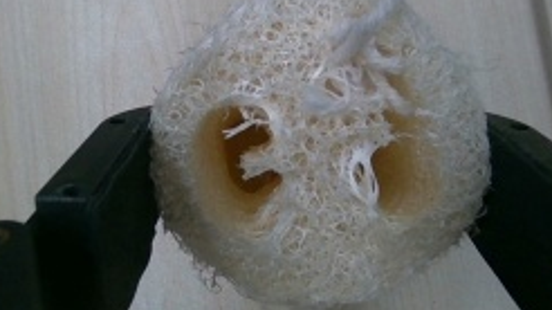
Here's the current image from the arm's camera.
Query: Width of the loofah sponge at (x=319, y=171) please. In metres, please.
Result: 0.053 m.
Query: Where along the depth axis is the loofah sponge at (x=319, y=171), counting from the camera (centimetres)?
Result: 7.4 cm.
